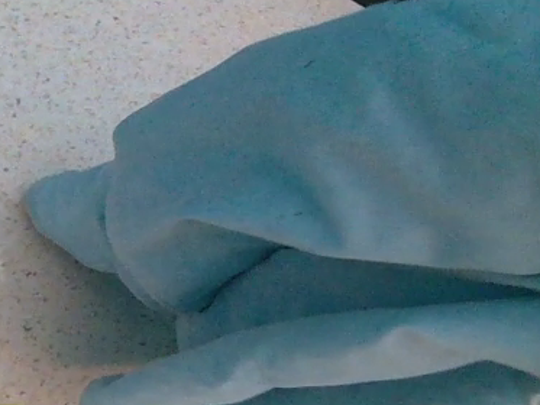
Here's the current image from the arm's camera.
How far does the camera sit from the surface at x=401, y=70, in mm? The camera is 146 mm from the surface at x=401, y=70.
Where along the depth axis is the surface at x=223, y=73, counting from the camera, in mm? Roughly 192 mm.
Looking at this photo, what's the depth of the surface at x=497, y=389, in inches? Around 7.8 in.
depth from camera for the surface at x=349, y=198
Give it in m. The depth is 0.155 m.
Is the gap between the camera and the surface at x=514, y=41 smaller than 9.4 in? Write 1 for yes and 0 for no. 1
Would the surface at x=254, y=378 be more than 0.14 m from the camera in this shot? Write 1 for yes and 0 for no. 1
